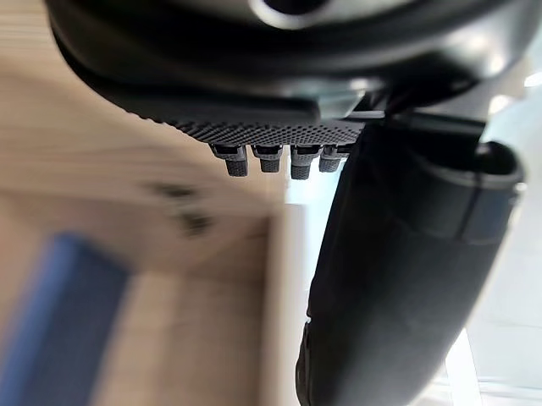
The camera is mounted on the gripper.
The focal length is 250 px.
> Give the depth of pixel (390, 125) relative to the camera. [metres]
0.047m
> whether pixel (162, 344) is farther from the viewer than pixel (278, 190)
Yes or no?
yes
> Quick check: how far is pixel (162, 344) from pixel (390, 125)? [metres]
0.606m
